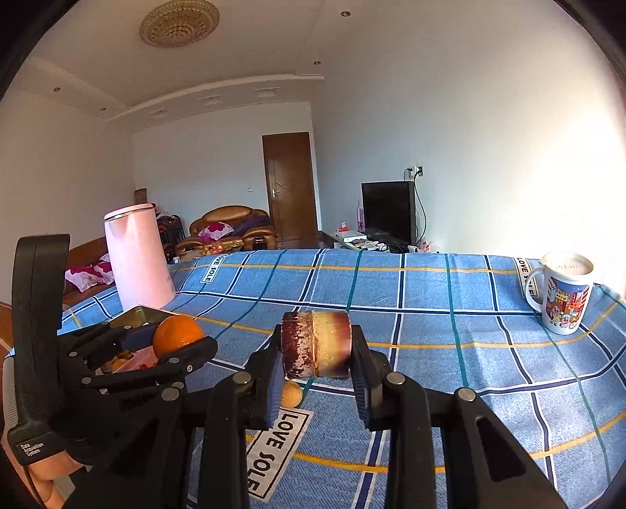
### Distance, the short brown-and-cream cut chunk at (316,345) to pixel (486,216) in mm? No need to be exact. Write 'can't see it' for anything that's not in the picture.
1352

